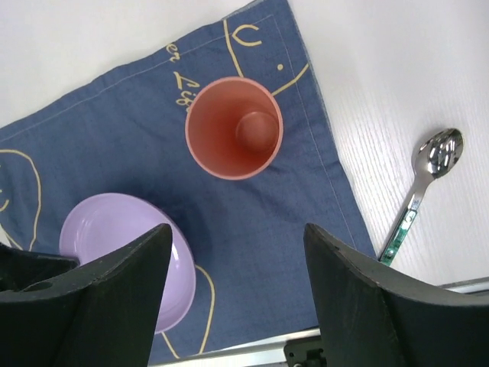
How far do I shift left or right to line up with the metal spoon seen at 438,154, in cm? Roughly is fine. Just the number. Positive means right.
21
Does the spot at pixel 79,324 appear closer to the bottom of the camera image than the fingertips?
yes
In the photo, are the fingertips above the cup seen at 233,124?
no
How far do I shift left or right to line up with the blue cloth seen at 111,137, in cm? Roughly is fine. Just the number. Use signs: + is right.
-19
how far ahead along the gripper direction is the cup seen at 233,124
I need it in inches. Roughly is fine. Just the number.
9
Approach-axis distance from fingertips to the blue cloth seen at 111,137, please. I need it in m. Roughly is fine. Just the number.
0.25
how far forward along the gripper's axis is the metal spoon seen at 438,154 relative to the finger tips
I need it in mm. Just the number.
150
